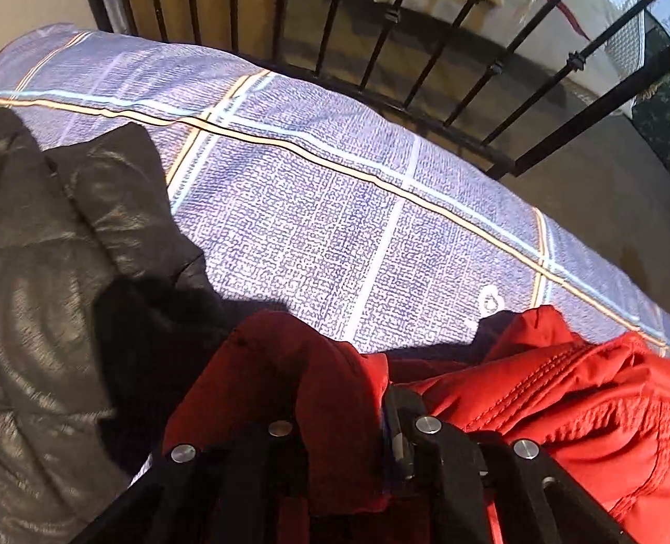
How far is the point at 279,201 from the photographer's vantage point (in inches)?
8.66

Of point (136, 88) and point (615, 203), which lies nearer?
point (136, 88)

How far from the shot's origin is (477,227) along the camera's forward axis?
238 mm

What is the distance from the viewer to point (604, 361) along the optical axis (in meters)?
0.13

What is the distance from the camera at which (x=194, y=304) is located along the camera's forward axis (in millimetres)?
153

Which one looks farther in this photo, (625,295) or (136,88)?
(625,295)

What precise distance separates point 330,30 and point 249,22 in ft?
0.63

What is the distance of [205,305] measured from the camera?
0.16 m

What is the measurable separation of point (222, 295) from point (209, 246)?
34 millimetres

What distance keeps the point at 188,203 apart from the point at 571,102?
178.0 centimetres

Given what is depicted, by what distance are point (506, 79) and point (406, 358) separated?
4.485ft

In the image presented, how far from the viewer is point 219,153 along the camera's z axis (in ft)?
0.71

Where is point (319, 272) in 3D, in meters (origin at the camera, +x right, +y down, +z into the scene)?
(-0.011, 0.000, 0.213)

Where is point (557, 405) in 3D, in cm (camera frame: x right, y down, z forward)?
(11.5, 6.9, 12.5)

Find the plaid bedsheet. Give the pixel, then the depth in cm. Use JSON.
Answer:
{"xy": [332, 224], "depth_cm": 22.3}

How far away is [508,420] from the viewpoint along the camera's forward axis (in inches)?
4.66

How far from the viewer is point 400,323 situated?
0.21 metres

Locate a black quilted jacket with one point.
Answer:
(25, 328)

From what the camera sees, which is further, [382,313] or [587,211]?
[587,211]
